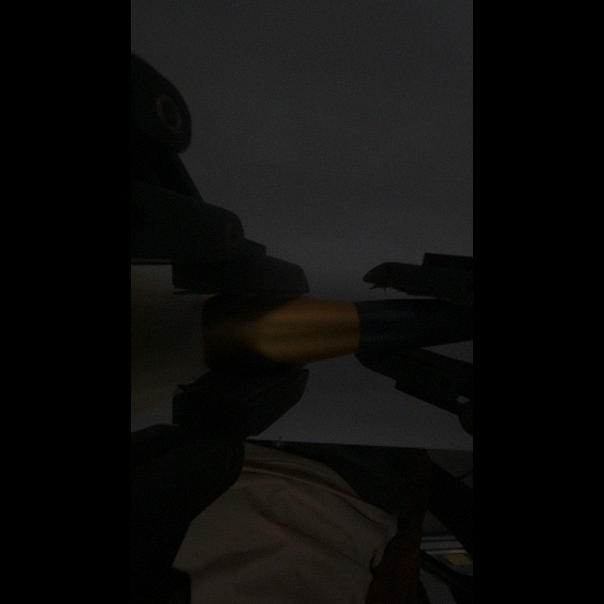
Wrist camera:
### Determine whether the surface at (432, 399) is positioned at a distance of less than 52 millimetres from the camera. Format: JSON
{"result": false}

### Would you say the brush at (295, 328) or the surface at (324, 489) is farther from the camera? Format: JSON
{"result": "surface at (324, 489)"}

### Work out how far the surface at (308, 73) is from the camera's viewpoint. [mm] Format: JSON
{"result_mm": 165}

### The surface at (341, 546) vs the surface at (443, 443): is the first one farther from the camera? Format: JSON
{"result": true}

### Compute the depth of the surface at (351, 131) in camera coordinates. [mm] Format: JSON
{"result_mm": 175}

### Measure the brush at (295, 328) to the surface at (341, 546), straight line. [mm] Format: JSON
{"result_mm": 297}

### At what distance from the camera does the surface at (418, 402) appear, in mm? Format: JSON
{"result_mm": 221}

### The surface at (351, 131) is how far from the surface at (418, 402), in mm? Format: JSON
{"result_mm": 183}

